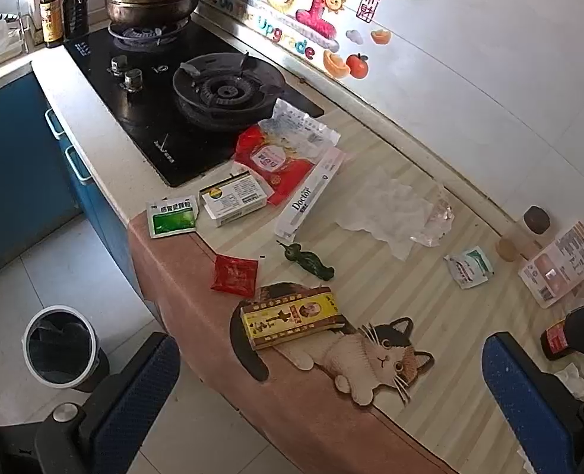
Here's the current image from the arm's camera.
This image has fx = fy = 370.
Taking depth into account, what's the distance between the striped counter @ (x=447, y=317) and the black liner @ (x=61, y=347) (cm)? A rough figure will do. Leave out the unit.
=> 111
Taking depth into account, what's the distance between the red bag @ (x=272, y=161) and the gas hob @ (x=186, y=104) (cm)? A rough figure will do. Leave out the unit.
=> 22
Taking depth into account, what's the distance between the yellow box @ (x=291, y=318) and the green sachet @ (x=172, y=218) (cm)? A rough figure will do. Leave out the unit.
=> 25
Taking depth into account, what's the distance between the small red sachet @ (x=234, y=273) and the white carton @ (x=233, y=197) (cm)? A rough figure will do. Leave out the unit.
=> 13
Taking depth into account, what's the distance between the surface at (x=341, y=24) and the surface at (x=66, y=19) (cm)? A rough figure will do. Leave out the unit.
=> 80
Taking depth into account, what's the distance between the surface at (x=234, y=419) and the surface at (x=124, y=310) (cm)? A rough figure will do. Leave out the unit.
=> 55
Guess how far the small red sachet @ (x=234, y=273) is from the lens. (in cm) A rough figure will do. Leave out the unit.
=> 53
